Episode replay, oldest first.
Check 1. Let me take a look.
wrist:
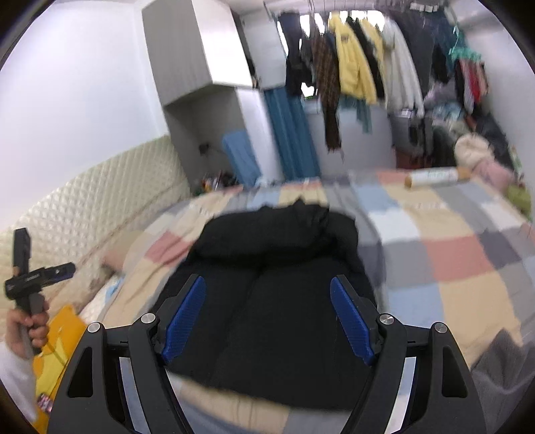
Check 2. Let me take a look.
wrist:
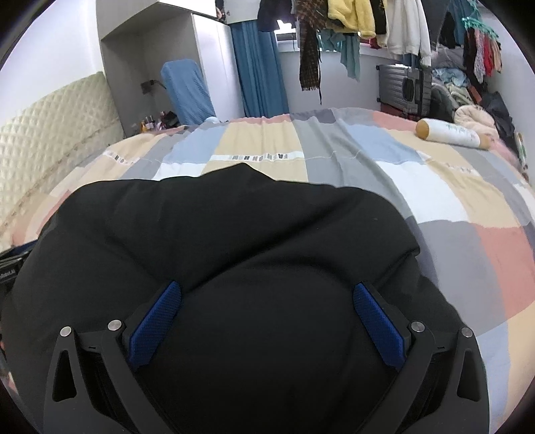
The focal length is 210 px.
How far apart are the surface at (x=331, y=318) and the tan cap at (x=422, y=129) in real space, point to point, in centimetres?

63.4 cm

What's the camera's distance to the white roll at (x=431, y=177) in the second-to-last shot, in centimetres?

66.7 cm

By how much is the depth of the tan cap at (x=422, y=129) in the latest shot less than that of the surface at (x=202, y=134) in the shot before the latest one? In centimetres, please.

115.0 cm

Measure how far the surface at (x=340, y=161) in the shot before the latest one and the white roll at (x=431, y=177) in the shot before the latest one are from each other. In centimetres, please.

160.1 cm

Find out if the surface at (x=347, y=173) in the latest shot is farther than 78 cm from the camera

no

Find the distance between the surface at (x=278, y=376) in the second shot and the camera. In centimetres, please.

6.9 cm

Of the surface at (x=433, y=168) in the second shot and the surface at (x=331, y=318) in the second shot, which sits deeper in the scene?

the surface at (x=433, y=168) in the second shot

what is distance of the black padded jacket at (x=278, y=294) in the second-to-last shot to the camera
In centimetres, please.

43.6 cm

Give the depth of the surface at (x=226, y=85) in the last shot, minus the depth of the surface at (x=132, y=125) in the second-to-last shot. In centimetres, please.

26.5 cm

